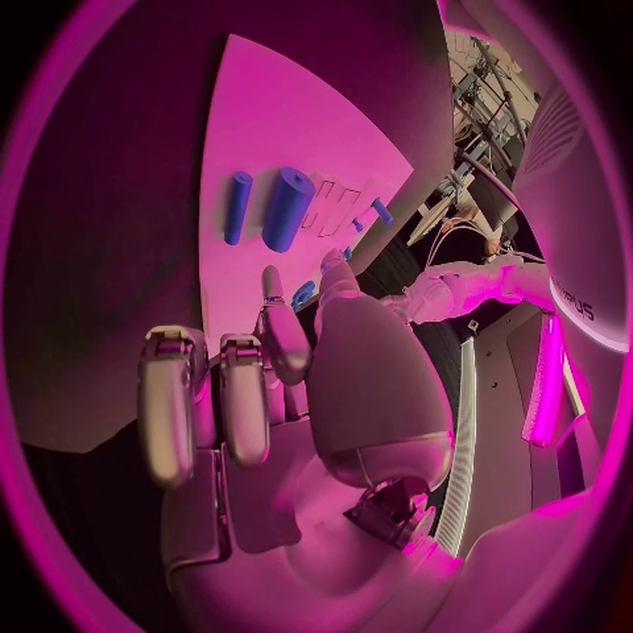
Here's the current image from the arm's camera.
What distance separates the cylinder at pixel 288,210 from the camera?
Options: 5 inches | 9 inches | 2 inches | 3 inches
5 inches
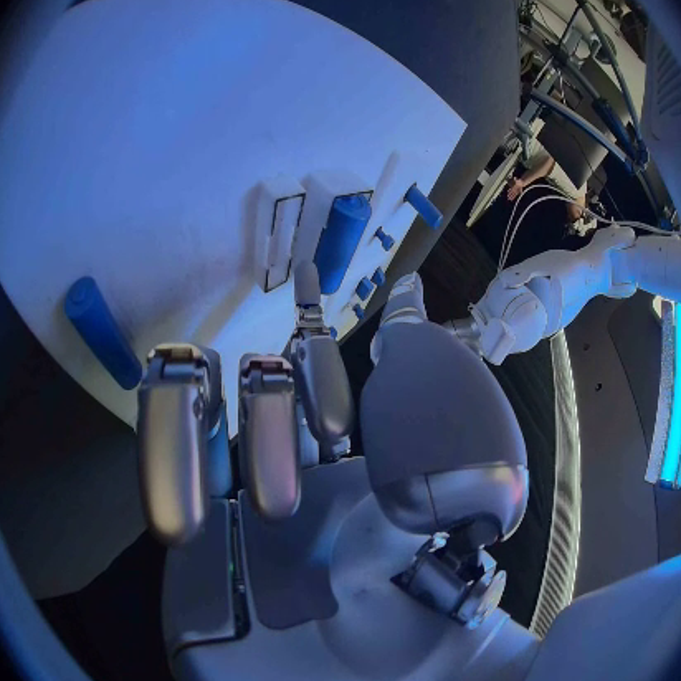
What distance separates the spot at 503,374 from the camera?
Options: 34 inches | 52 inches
52 inches
